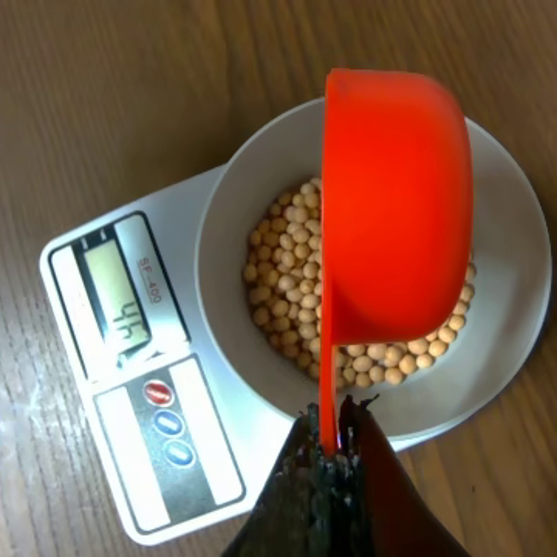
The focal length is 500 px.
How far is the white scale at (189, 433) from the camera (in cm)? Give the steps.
Physical size ~ 15.0 cm
Opposite edges: (127, 206), (225, 517)
Size in the image = sqrt((225 - 127)**2 + (517 - 206)**2) = 326 px
Depth = focal length * physical size / size in the image = 500 * 15.0 / 326 = 23.0 cm
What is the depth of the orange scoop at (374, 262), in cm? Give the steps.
Physical size ~ 2.9 cm
Opposite edges: (322, 261), (466, 264)
Size in the image = sqrt((466 - 322)**2 + (264 - 261)**2) = 144 px
Depth = focal length * physical size / size in the image = 500 * 2.9 / 144 = 10.1 cm
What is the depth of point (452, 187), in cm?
9.7
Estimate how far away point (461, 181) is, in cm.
9.8
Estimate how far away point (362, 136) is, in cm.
9.6
